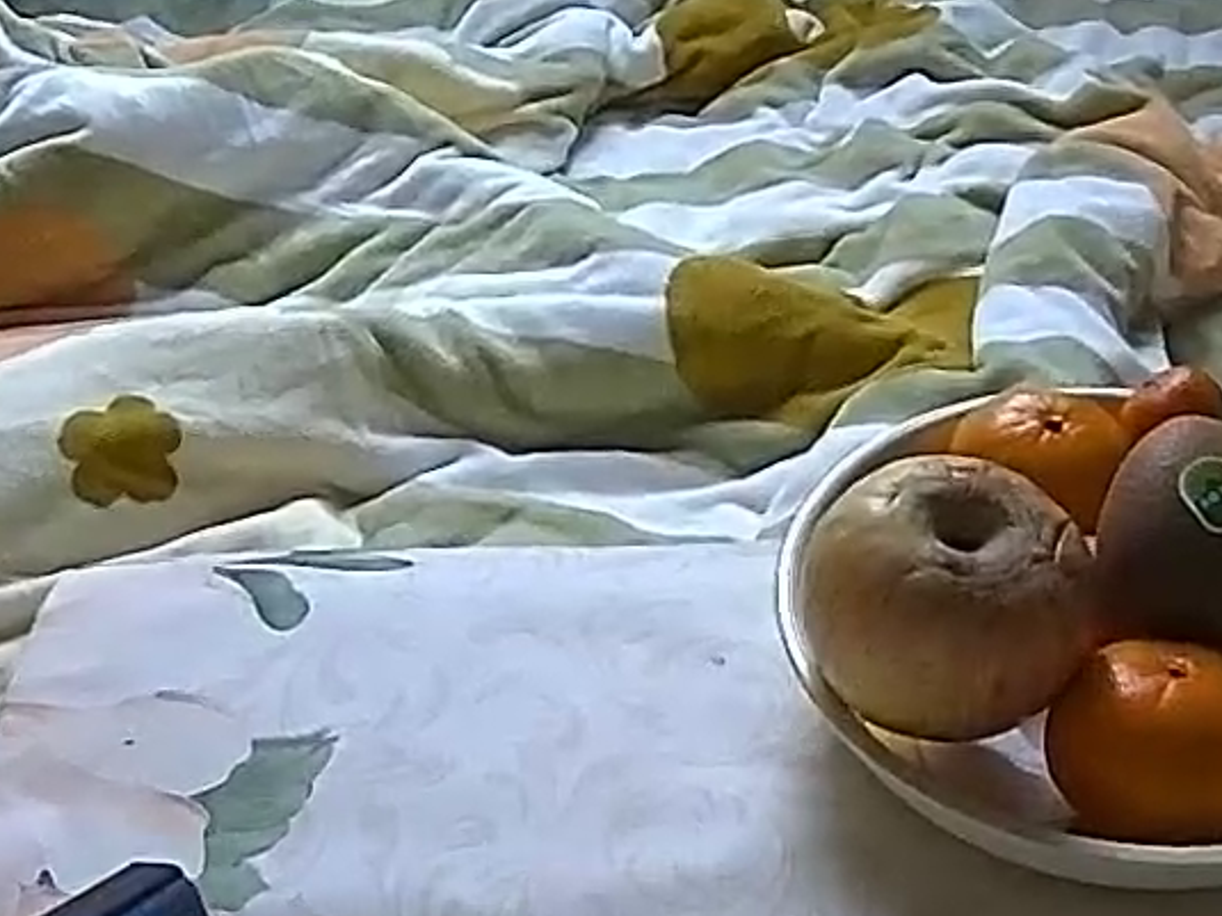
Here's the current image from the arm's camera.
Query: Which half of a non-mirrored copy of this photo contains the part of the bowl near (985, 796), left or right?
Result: Right
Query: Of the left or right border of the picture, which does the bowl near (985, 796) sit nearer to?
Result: Right
